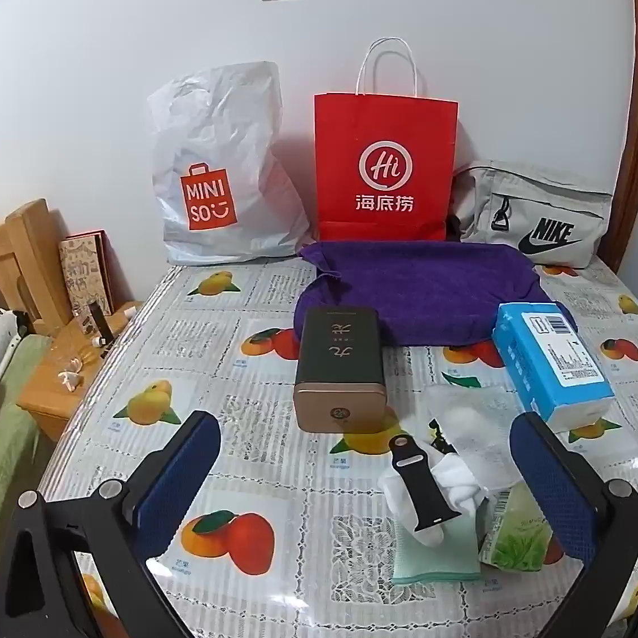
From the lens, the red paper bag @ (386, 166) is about 52.3 centimeters away.
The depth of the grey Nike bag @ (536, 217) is 55.7 centimeters.
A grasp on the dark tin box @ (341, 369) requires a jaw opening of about 7.7 centimeters.
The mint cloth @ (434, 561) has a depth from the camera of 20.2 centimeters.
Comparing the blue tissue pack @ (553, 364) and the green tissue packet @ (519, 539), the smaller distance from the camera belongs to the green tissue packet.
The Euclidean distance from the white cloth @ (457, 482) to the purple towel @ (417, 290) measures 32.2 centimeters.
